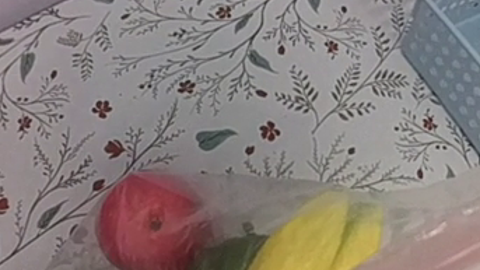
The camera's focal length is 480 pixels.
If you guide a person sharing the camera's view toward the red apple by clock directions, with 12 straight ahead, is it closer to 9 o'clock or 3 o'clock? 9 o'clock
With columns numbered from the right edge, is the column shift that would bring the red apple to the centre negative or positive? Negative
